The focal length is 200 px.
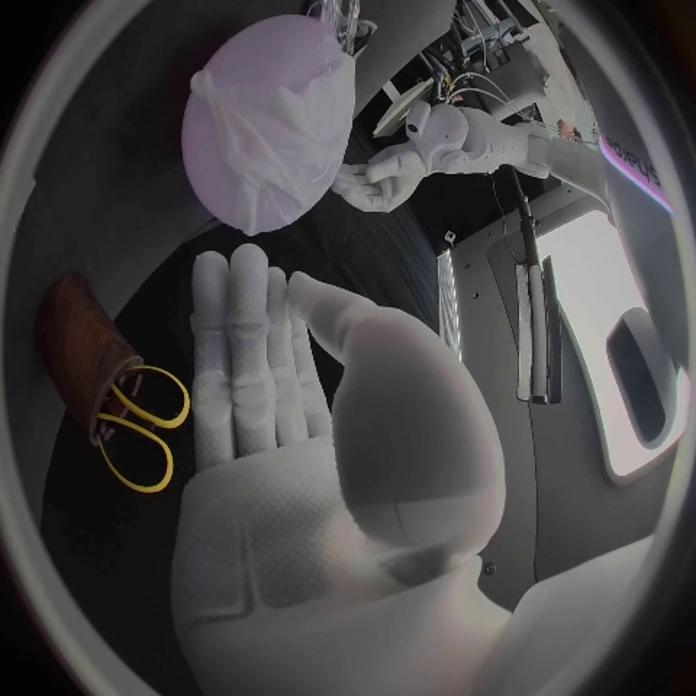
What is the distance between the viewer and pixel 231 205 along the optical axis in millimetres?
130

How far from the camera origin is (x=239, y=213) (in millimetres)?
138

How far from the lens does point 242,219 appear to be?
14.5cm

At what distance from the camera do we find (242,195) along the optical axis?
0.12 meters

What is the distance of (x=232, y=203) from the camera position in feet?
0.42

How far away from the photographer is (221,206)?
0.13 m

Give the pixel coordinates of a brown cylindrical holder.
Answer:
[70,341]

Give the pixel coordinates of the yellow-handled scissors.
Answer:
[163,421]
